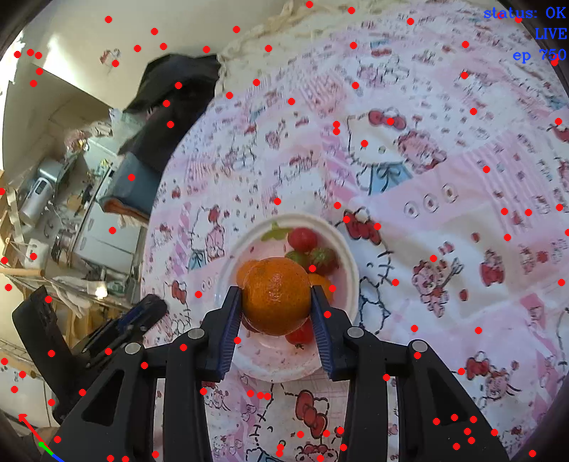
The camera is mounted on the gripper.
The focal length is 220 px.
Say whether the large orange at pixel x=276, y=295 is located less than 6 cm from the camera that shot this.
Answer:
nope
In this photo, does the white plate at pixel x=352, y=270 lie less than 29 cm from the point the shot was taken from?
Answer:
yep
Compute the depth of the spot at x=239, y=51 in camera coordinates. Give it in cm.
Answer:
Looks like 91.0 cm.
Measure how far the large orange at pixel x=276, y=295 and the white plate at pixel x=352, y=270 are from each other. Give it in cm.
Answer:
Just about 11.2 cm.
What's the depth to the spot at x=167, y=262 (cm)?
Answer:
It's about 40.2 cm away.
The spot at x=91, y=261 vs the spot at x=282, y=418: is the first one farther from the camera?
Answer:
yep
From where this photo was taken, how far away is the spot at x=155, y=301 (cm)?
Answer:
Looks like 19.3 cm.
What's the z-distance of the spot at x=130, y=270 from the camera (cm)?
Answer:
It's 214.6 cm away.
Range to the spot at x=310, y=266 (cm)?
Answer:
Depth: 21.5 cm.
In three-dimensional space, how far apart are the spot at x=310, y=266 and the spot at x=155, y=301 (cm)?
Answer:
About 16.4 cm.
